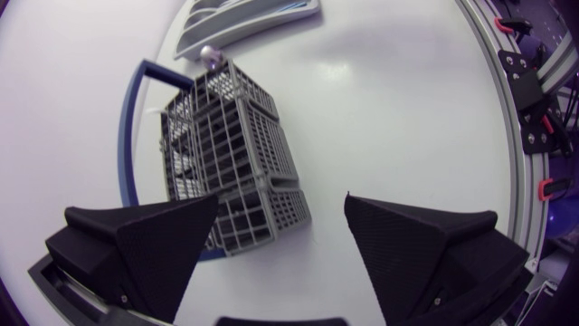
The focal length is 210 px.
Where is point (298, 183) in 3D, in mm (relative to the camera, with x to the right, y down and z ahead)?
(26, 51, 290)

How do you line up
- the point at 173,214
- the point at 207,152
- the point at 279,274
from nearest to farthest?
the point at 173,214 < the point at 207,152 < the point at 279,274

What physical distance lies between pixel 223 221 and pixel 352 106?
8.93 inches

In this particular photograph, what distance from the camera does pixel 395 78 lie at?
256 millimetres

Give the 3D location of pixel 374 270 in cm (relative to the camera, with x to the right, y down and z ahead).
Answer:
(4.0, 5.2, 6.9)

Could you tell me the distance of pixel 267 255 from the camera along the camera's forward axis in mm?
291

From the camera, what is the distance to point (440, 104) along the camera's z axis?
221mm

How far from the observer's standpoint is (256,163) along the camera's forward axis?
0.616 feet

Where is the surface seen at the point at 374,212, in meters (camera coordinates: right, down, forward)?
(0.038, 0.026, 0.074)

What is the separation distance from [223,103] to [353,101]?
0.181 metres

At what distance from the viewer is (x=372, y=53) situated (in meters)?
0.277

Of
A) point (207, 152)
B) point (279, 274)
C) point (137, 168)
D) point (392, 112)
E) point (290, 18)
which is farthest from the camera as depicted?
point (137, 168)

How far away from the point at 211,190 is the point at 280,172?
0.084m

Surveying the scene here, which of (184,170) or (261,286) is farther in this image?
(261,286)

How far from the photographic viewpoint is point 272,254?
0.943ft

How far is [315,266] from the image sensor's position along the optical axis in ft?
0.844

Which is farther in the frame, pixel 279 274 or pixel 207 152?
pixel 279 274

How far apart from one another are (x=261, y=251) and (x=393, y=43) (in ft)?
1.302

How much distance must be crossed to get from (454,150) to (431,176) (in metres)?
0.050

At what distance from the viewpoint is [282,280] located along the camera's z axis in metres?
0.272

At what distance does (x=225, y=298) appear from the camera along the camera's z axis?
30.7 cm

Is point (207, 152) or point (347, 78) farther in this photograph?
point (347, 78)

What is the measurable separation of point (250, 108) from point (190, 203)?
17.3 cm
